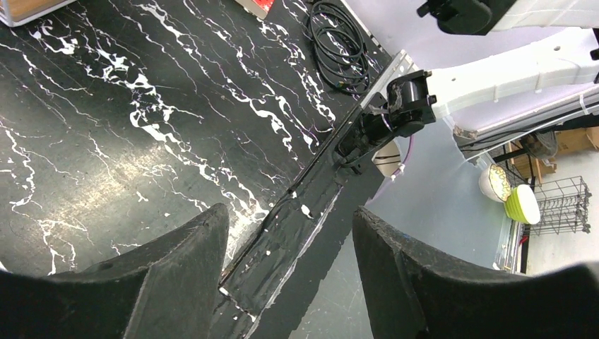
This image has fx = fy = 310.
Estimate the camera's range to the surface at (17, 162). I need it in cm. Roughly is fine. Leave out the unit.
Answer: 30
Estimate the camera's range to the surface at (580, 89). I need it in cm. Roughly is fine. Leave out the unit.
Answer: 61
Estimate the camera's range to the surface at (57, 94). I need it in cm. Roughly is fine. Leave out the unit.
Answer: 34
